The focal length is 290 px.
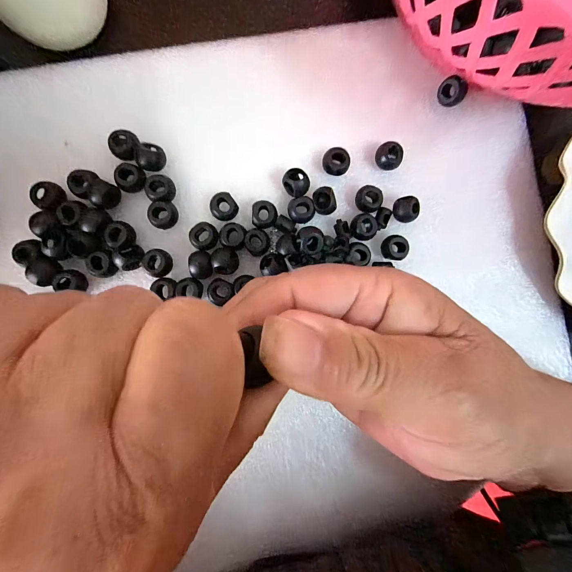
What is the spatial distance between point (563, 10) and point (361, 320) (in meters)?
0.14

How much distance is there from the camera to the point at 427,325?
0.309 ft

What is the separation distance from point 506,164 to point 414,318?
189 mm

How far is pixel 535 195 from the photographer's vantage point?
0.695 feet

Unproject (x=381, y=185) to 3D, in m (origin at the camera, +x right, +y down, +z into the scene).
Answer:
(0.067, -0.070, 0.205)

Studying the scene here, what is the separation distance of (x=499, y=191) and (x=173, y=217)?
0.23 m

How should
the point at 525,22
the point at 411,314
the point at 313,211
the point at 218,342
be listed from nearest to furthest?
the point at 218,342 < the point at 411,314 < the point at 525,22 < the point at 313,211

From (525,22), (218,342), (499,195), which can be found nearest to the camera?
(218,342)

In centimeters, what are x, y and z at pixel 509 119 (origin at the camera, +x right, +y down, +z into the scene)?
(16.1, -12.0, 21.0)

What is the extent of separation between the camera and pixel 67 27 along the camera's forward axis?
18.0 cm

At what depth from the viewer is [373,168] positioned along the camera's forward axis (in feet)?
0.67

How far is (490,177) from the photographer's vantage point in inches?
8.24

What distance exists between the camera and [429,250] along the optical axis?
209 millimetres

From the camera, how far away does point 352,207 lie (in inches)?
7.93

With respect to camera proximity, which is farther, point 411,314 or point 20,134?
point 20,134

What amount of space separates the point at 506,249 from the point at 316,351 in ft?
0.68

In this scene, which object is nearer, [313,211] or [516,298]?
[313,211]

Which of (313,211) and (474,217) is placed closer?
(313,211)

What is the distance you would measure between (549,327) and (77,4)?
379 mm

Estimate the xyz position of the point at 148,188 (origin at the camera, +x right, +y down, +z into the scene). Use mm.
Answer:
(-86, -61, 182)

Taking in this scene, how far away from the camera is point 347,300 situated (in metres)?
0.10

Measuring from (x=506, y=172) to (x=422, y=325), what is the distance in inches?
7.39

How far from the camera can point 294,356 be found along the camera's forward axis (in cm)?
7.6
